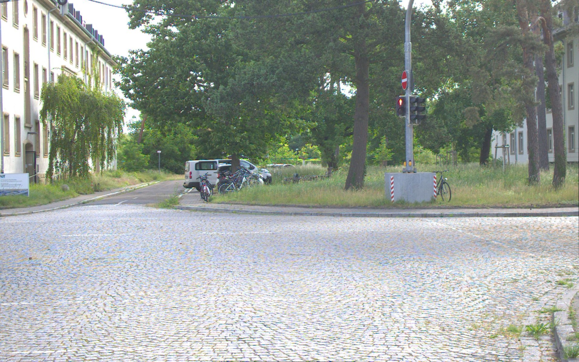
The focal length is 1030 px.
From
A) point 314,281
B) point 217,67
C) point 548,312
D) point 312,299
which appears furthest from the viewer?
point 217,67

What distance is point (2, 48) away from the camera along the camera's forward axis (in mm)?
51258

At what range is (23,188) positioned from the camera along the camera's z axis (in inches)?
1681

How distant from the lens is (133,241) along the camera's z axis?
20146 millimetres

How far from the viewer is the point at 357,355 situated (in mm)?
8213

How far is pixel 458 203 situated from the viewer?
31.5m

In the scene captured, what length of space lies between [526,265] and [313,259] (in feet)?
10.5

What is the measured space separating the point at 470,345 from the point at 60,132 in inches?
2380

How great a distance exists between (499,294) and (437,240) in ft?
25.0

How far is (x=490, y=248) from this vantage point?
59.8ft

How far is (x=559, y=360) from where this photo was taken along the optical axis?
26.9ft

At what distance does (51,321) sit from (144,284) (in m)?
2.89

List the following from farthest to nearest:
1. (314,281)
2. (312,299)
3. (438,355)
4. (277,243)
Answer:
(277,243), (314,281), (312,299), (438,355)

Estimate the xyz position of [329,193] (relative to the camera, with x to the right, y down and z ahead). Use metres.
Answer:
(1.53, 0.58, 37.47)

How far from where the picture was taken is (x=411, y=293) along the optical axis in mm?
12075

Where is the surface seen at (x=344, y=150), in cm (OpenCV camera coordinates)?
(401, -189, 7251)

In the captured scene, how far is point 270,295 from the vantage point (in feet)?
38.5

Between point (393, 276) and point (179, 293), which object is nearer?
point (179, 293)

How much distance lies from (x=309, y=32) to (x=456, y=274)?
23254mm

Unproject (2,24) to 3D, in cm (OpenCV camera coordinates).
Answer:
(-1404, -747, 5091)

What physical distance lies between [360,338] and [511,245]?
402 inches

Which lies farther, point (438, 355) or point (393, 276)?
point (393, 276)

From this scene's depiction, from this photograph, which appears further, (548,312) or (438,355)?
(548,312)
